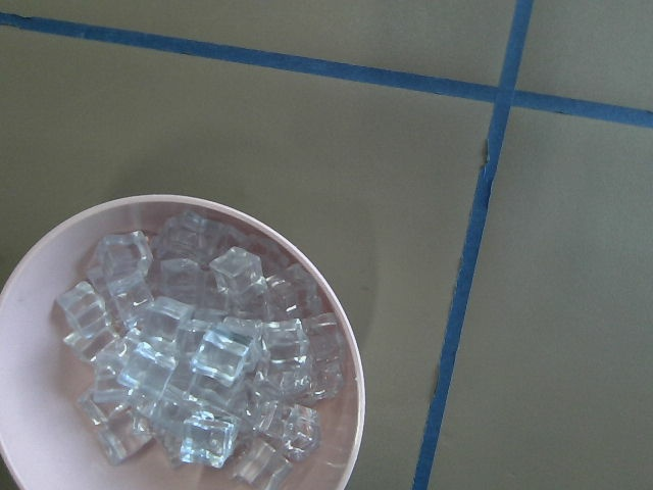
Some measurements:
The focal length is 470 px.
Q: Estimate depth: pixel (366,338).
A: 32.4 centimetres
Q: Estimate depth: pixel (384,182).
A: 31.5 centimetres
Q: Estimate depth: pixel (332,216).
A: 32.0 centimetres
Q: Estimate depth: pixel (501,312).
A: 31.3 centimetres
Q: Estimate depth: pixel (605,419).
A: 31.1 centimetres
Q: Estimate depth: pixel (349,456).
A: 23.2 centimetres
